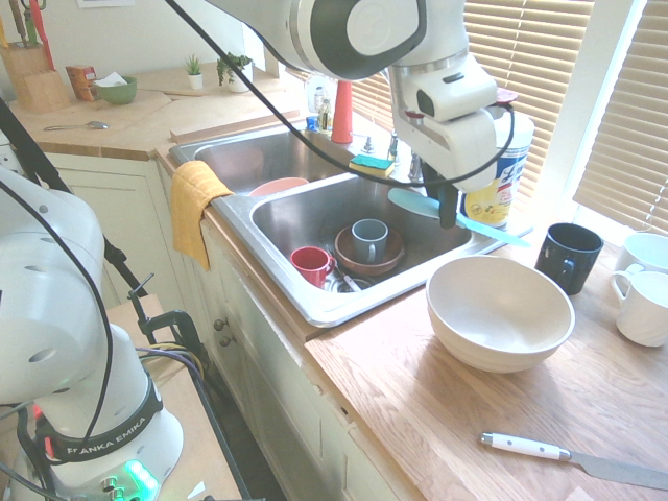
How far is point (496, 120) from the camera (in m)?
0.390
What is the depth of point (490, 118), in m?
0.390
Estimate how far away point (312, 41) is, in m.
0.350
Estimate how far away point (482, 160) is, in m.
0.401
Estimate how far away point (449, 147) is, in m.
0.425
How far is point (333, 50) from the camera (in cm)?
34.4
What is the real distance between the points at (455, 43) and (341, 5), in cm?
13.0
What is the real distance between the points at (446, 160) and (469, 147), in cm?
4.6
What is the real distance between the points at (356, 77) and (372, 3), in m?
0.059
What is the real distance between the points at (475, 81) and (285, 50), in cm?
19.1
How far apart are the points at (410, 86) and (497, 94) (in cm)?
8.3
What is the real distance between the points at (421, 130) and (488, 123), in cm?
10.3
